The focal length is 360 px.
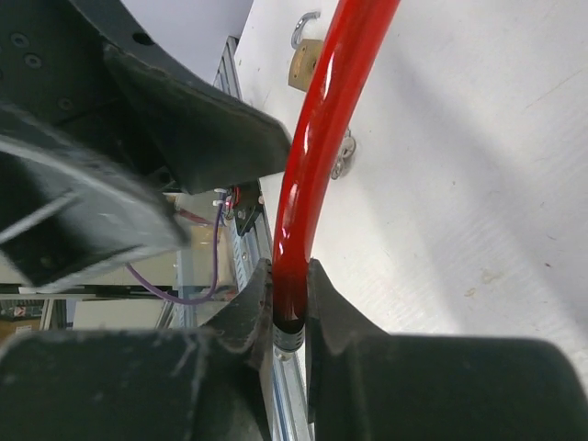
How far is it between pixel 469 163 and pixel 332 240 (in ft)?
0.439

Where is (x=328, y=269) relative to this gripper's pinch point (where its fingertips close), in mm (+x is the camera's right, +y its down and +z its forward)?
(29, 22, 152)

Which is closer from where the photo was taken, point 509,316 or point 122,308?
point 509,316

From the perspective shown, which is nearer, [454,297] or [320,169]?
[320,169]

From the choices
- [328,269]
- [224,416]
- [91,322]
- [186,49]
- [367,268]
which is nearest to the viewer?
[224,416]

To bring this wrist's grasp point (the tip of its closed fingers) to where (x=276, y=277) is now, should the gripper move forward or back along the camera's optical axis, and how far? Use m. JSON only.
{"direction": "back", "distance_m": 0.033}

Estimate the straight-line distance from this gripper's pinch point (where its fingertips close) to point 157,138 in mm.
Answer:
78

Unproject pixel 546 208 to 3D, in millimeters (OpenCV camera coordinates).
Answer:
(111, -7, 156)

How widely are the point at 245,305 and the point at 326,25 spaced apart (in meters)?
0.332

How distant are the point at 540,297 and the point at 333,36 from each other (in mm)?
145

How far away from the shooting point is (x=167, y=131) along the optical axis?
0.472ft

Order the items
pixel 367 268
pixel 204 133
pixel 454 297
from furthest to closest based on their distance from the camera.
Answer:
pixel 367 268 → pixel 454 297 → pixel 204 133

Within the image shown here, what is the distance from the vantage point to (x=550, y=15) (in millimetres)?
163

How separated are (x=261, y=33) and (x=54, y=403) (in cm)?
55.9

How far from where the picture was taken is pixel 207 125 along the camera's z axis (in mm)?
130

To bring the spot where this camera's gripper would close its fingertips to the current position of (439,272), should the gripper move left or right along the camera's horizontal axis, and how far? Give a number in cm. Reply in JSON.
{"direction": "right", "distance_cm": 8.3}

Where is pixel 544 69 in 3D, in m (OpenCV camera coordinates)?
(0.114, -0.070, 0.162)

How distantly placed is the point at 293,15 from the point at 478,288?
0.374 metres

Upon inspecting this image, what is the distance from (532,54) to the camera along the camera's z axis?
0.550 feet

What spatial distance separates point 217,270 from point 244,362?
1.644 ft

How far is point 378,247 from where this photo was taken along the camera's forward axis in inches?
9.80

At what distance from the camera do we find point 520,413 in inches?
1.18

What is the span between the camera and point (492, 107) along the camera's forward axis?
0.600 ft

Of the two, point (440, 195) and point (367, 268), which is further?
point (367, 268)

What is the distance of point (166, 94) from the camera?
0.131m

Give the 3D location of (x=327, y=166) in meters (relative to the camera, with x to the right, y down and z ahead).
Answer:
(0.009, -0.015, 0.096)

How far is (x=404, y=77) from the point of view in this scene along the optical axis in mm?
242
